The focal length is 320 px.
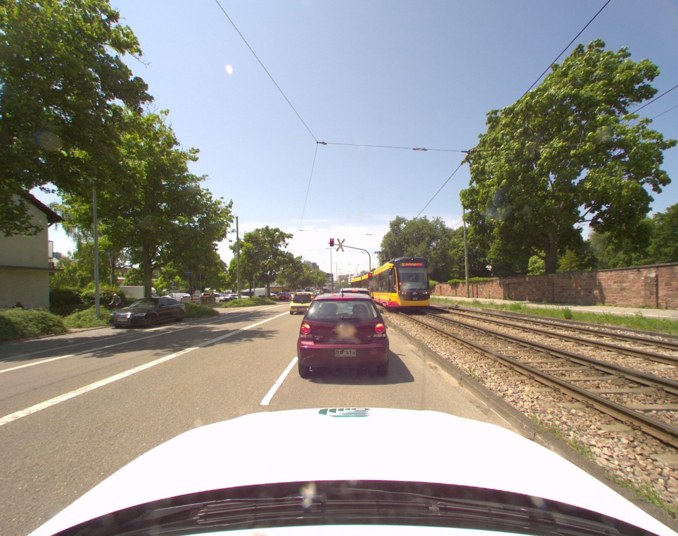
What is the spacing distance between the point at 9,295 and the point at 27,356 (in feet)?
46.8

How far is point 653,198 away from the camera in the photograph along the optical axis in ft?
66.3

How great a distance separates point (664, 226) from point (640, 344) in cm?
7484

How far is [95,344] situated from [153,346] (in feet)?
10.4

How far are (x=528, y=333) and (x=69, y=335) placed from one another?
17.4m

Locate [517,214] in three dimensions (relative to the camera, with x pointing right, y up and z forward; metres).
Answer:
(11.62, 3.38, 20.70)

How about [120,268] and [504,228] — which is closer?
[504,228]

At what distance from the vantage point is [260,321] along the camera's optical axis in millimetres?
15788

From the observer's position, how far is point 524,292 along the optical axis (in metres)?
25.7

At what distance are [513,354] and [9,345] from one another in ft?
51.5

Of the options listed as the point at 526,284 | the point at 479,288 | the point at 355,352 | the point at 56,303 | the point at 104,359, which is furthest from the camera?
the point at 479,288

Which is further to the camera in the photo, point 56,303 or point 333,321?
point 56,303

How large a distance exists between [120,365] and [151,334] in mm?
6574

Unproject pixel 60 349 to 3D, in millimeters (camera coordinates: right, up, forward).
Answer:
(-8561, -2494, 9579)

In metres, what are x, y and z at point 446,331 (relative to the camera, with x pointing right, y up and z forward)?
(3.87, -2.26, 11.18)

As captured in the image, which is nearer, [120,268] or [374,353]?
[374,353]

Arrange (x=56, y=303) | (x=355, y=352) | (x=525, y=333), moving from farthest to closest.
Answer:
(x=56, y=303)
(x=525, y=333)
(x=355, y=352)

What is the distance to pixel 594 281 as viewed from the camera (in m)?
18.3

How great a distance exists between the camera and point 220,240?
22531mm

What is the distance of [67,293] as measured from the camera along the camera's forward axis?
2128cm

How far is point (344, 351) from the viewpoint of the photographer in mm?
5136

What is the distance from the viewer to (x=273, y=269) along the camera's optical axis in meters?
55.4

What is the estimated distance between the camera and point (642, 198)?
20.3 m
